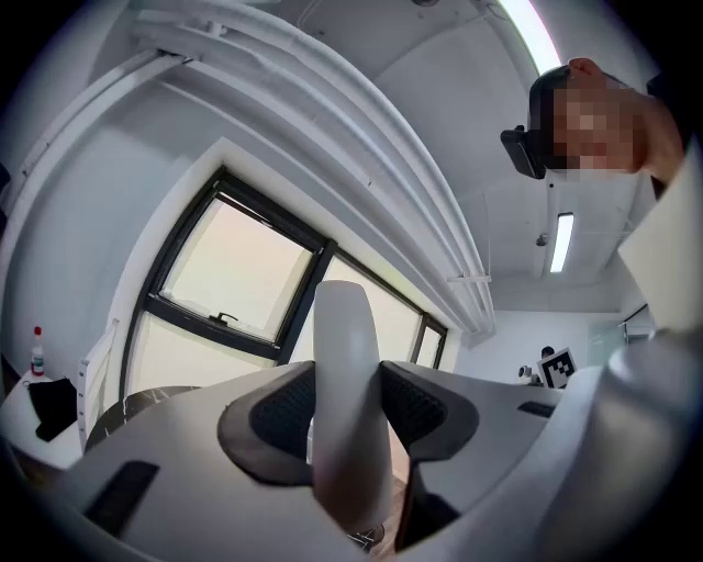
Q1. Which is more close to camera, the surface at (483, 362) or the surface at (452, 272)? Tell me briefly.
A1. Looks like the surface at (452, 272).

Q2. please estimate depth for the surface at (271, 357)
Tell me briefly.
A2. About 97.1 cm from the camera.

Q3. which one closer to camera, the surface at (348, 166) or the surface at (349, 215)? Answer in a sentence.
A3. It looks like the surface at (348, 166) is nearer.

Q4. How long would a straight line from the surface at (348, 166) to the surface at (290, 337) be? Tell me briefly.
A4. Close to 110.6 cm.

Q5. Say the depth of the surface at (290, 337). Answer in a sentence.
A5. The camera is 101.6 cm from the surface at (290, 337).

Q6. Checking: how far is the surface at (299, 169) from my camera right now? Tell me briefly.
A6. 81.6 cm, roughly.

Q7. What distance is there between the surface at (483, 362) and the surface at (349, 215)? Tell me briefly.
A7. Estimated: 347.6 cm.

